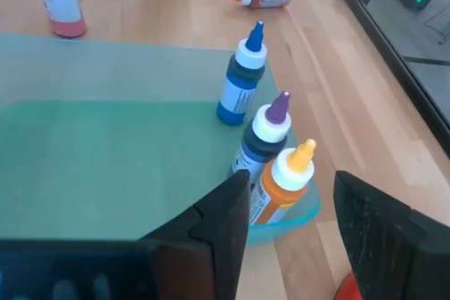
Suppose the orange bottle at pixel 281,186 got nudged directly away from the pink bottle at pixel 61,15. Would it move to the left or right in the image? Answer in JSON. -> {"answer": "right"}
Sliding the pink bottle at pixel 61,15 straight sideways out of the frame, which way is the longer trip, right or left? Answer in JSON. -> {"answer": "right"}
